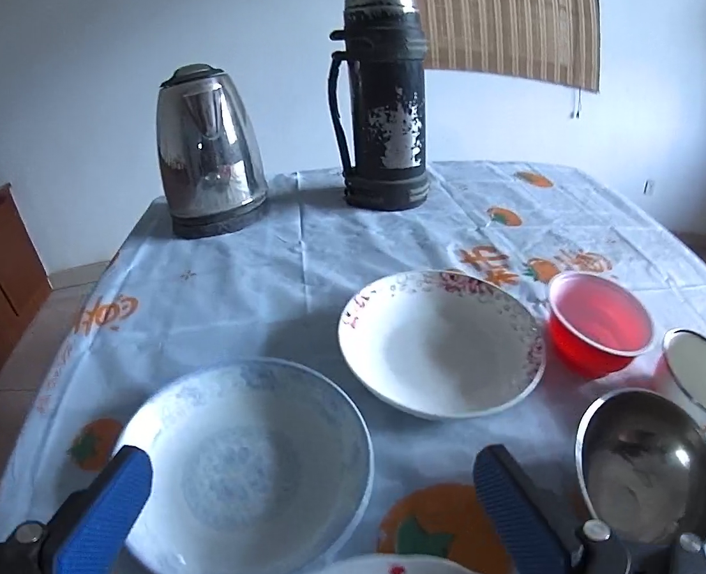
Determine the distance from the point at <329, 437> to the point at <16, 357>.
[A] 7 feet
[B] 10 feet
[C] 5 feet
[A] 7 feet

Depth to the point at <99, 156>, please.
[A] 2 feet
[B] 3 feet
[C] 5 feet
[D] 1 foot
[C] 5 feet

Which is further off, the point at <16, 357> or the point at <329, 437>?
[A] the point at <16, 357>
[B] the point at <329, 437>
[A] the point at <16, 357>

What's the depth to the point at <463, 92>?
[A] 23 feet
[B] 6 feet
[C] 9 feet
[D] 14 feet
[B] 6 feet

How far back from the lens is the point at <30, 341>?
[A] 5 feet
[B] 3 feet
[A] 5 feet

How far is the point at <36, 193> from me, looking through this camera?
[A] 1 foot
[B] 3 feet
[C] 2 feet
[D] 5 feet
[D] 5 feet

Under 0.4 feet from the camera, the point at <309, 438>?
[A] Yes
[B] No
[B] No

